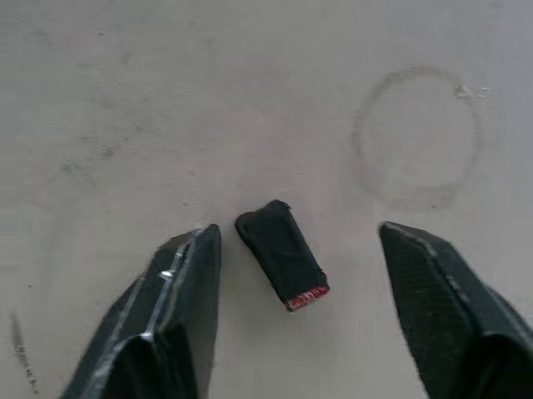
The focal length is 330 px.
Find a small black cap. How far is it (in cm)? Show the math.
Location: (281, 253)
Edges: (258, 209), (307, 303)
Span in the image = √((307 - 258)² + (303 - 209)²) = 106 px
Actual span ≈ 3.5 cm
Distance = focal length · actual span / span in the image = 330 · 3.5 / 106 = 10.9 cm
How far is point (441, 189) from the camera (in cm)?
12.5
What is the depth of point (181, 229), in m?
0.104
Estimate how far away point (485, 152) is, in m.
0.127
